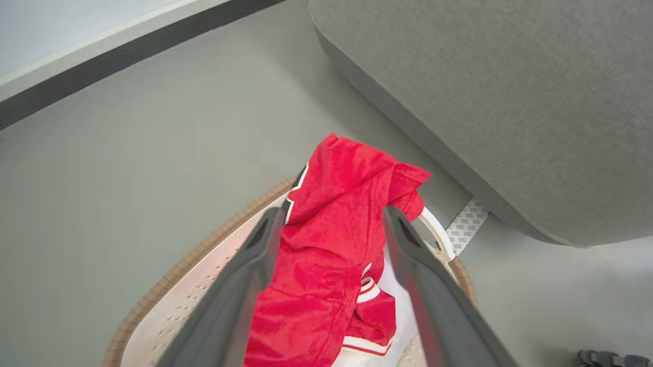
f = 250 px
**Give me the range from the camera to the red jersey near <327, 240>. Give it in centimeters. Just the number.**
23.8

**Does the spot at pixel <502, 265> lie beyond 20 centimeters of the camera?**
yes

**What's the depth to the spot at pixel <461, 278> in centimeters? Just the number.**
23.7

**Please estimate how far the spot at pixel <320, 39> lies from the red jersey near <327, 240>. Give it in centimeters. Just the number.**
36.0

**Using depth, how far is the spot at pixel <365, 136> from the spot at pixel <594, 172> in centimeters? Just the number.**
31.6

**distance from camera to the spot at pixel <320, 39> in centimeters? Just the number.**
42.0

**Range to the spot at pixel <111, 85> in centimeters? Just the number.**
44.5

